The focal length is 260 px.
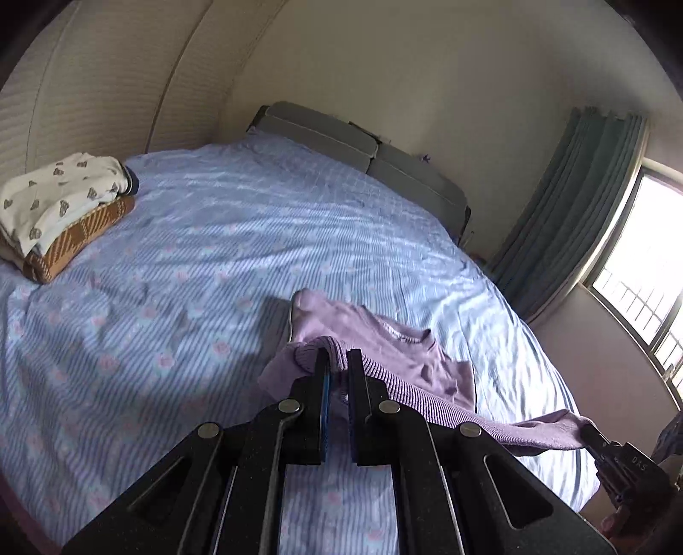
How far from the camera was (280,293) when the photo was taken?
1.305 ft

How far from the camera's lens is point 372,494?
0.21m

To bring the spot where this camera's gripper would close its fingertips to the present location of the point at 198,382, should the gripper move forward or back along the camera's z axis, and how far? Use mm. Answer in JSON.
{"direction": "forward", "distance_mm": 100}

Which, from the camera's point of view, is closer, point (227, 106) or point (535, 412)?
point (535, 412)

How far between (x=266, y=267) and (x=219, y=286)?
98mm

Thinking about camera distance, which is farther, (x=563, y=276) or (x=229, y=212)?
(x=563, y=276)

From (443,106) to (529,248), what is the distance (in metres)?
1.44

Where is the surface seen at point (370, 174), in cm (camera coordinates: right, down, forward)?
(23.8, -84.8, 178.6)

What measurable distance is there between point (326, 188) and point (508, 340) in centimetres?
96.1

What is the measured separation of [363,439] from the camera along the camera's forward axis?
0.07 metres

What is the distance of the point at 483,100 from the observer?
1645 millimetres

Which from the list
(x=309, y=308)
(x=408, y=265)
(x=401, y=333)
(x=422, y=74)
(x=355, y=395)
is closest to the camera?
(x=355, y=395)

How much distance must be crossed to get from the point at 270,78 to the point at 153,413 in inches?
95.96

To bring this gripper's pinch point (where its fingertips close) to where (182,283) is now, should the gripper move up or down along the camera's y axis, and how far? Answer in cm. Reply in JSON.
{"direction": "up", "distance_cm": 4.4}

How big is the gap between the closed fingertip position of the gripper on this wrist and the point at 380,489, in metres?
0.20

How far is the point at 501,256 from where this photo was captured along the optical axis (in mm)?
2208

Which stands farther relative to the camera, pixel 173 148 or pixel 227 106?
pixel 227 106

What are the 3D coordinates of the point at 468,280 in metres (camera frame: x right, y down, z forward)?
(0.578, -0.042, 1.061)

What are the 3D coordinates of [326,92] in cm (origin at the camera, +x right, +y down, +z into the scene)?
(-9.9, -163.3, 172.7)

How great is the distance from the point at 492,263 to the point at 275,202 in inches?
93.85

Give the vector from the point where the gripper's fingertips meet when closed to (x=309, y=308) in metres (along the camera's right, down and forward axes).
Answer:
(-0.039, -0.010, 0.223)

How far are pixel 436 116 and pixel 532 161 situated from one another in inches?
43.49

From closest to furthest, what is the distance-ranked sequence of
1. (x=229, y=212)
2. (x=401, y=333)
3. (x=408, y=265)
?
1. (x=401, y=333)
2. (x=229, y=212)
3. (x=408, y=265)

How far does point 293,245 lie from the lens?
0.52 metres

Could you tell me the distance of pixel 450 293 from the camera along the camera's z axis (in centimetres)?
74.8

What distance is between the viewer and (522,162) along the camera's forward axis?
1.86 meters

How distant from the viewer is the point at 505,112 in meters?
1.66
